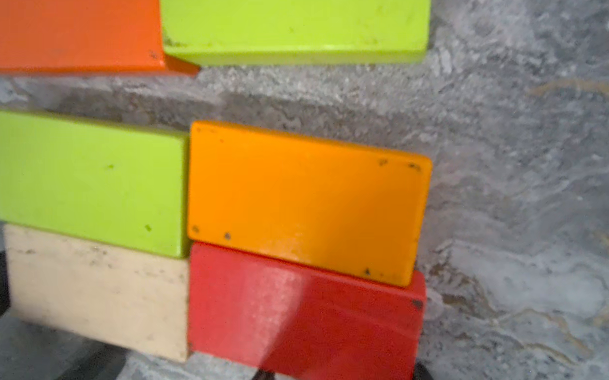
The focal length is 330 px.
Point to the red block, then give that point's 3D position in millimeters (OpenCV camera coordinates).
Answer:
(305, 317), at (1, 29, 82)

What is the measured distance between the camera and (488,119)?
77mm

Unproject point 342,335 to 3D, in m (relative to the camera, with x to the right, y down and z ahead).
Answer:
(0.010, 0.033, 0.080)

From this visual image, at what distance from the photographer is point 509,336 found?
83 mm

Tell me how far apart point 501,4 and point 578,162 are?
3.9cm

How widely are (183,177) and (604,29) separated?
4.10 inches

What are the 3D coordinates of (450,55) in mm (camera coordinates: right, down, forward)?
(36, -31, 78)

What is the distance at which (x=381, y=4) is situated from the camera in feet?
0.220

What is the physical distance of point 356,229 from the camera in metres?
0.076

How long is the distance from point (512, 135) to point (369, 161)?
3.7 centimetres

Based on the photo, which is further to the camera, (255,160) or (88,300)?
(88,300)

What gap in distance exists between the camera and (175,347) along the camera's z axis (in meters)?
0.097

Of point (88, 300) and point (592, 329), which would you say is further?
point (88, 300)

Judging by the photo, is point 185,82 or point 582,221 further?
point 185,82

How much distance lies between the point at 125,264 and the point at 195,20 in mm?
63

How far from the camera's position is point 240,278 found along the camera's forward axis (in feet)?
0.284

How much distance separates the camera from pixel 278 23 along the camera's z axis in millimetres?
74

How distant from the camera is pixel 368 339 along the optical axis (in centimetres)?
7.8
